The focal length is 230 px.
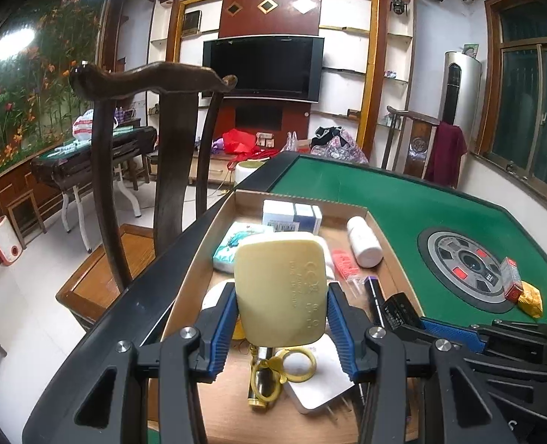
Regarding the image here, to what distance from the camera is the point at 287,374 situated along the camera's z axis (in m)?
0.12

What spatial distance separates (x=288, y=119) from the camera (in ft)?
7.04

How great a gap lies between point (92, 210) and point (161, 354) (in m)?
2.25

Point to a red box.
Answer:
[511,283]

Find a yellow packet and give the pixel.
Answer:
(531,303)

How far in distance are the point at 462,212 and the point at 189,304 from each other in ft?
2.14

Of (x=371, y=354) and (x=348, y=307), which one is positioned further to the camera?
(x=348, y=307)

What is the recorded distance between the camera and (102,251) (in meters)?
0.64

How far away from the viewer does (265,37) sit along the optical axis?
166.8 centimetres

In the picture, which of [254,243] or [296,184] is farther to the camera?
[296,184]

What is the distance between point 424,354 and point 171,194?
44.8 cm

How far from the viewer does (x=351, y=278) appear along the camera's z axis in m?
0.23

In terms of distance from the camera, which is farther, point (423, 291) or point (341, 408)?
point (423, 291)

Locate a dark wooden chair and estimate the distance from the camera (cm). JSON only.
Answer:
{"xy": [169, 151], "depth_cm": 35.3}

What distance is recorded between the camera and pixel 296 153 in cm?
71.1

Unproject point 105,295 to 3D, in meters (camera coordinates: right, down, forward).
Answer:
(-0.477, 0.202, 0.494)

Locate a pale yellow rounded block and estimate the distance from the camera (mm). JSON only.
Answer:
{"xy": [280, 290], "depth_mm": 105}

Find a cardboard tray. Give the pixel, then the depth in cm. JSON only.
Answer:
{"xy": [246, 197], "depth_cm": 32.2}

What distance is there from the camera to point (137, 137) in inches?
52.60

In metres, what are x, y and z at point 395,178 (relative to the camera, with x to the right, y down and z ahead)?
(0.369, -0.134, 0.618)

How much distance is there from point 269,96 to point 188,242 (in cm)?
210.9

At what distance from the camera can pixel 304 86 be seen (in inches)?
73.29
